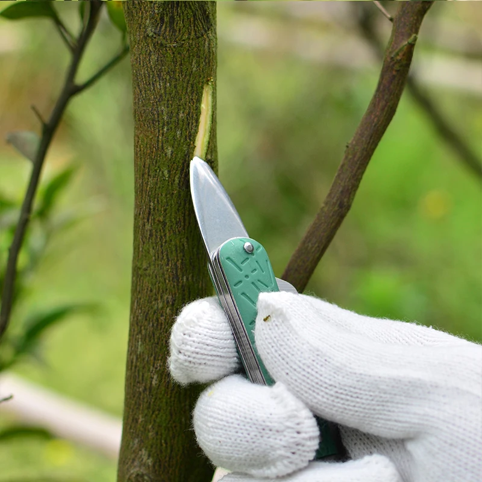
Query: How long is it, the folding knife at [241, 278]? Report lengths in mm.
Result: 88 mm
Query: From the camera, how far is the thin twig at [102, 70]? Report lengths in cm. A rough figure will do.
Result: 30 cm
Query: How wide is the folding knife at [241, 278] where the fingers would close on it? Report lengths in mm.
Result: 16 mm
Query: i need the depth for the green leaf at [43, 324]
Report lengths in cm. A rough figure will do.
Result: 40 cm
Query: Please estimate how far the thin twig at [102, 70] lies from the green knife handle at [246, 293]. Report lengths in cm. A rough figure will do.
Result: 11 cm
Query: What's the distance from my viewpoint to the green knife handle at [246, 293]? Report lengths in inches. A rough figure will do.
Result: 9 in
